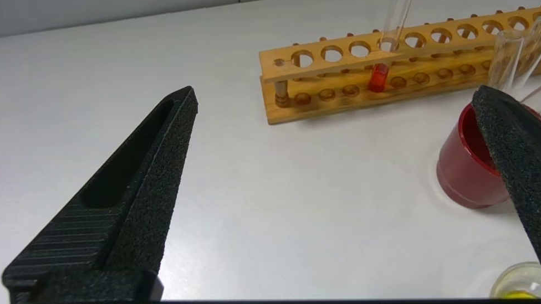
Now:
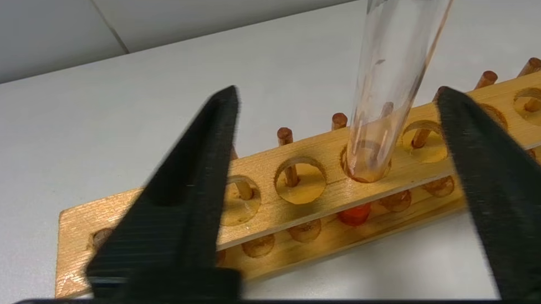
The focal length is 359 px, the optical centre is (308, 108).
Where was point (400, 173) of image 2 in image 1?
[402, 50]
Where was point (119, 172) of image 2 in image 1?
[247, 63]
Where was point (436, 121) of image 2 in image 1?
[423, 34]
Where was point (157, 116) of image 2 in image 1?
[265, 37]
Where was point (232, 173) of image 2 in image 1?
[331, 44]
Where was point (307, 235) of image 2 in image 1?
[352, 95]
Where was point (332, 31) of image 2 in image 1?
[369, 0]
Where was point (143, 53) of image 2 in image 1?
[252, 2]
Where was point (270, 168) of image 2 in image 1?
[347, 44]
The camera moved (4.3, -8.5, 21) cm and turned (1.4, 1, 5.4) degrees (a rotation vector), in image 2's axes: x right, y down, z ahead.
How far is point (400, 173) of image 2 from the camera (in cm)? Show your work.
In image 1: (402, 50)
Lens distortion: small
Corrected for the turn = (402, 50) rotated by (-1.4, -1, -5.4) degrees = (390, 51)
Parallax in y = 51 - 173 = -122 px
Pixels from centre = 51 - 108 = -57 px
Depth = (focal length * move down - pixels from centre * move ahead) / parallax = (359 * (-8.5) - (-57) * 21) / (-122) = (-3051.5 - (-1197)) / (-122) = -1854.5 / (-122) = 15.2 cm
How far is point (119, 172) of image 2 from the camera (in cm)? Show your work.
In image 1: (247, 63)
Lens distortion: small
Corrected for the turn = (247, 63) rotated by (-1.4, -1, -5.4) degrees = (237, 78)
Parallax in x = 237 - 119 = 118 px
Pixels from centre = 237 - 308 = -71 px
Depth = (focal length * move right - pixels from centre * move ahead) / parallax = (359 * 4.3 - (-71) * 21) / 118 = (1543.7 - (-1491)) / 118 = 3034.7 / 118 = 25.7 cm
